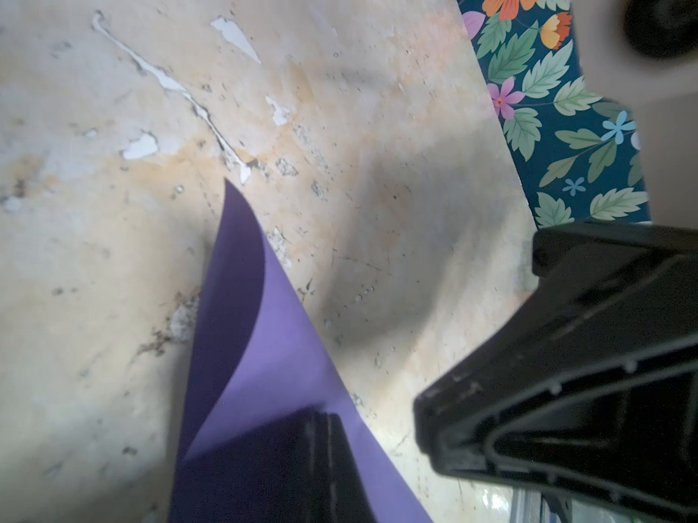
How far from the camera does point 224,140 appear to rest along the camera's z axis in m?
0.100

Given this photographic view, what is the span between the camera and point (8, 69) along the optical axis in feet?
0.202

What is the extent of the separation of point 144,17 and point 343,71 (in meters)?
0.108

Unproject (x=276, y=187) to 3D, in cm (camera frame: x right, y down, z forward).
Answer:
(-2.9, -2.7, 11.4)

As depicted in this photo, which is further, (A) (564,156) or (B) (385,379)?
(A) (564,156)

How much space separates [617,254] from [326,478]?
9.5 cm

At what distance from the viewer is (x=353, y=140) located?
16.1 centimetres

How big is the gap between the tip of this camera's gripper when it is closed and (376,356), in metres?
0.046

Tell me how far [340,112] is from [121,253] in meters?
0.127

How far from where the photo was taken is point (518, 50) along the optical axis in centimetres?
48.0

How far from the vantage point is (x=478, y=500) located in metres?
0.179

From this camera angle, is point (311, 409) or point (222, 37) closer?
point (311, 409)

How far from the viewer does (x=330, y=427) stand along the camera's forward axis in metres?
0.084

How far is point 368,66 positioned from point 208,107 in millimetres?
135

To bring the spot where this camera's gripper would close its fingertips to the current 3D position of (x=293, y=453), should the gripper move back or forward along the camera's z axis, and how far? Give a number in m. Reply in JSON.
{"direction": "back", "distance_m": 0.020}

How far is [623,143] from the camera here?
0.468 m

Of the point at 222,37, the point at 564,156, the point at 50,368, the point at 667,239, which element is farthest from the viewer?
the point at 564,156

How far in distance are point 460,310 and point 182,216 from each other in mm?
187

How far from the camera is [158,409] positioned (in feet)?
0.226

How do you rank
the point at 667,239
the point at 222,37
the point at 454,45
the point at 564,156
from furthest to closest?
the point at 564,156 > the point at 454,45 > the point at 222,37 > the point at 667,239

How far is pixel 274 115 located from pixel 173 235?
0.068 metres

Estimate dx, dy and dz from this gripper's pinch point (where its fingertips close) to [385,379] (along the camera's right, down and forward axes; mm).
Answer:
(24, 0, 41)

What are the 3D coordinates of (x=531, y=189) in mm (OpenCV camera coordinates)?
(319, -119, 543)

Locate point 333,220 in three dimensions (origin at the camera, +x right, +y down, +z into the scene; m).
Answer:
(-0.008, -0.017, 0.134)

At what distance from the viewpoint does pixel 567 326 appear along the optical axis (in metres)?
0.075

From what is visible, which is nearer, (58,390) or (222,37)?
(58,390)

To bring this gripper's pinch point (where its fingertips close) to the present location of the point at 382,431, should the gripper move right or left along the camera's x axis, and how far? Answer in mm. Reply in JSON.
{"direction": "right", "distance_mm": 22}
